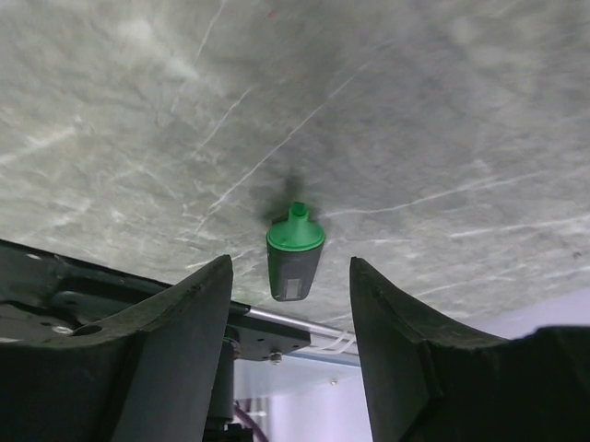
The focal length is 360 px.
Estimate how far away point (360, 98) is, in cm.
12.1
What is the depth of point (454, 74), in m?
0.116
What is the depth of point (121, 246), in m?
0.180
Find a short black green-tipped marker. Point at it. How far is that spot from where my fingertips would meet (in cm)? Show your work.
Where the fingertips would meet: at (288, 264), depth ≈ 14.9 cm
Short black green-tipped marker: at (296, 239), depth ≈ 16.4 cm
Forward = object depth - fingertip depth = 16.4 - 14.9 = 1.5 cm
Right of the fingertips ≈ 0.3 cm
Down from the fingertips ≈ -0.9 cm
Distance = sqrt(forward^2 + right^2 + down^2) = sqrt(1.5^2 + 0.3^2 + (-0.9)^2) = 1.8 cm
